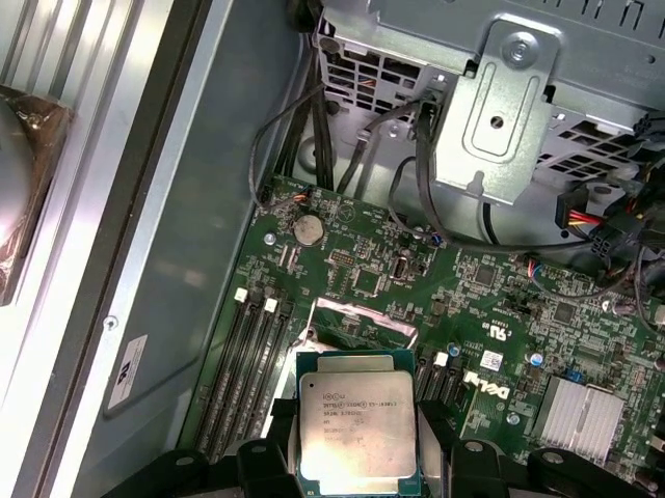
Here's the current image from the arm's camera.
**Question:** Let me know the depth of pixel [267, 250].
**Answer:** about 11.1 inches

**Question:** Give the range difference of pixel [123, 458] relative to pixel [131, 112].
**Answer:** about -3.9 inches

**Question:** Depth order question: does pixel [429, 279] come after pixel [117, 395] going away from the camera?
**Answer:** yes

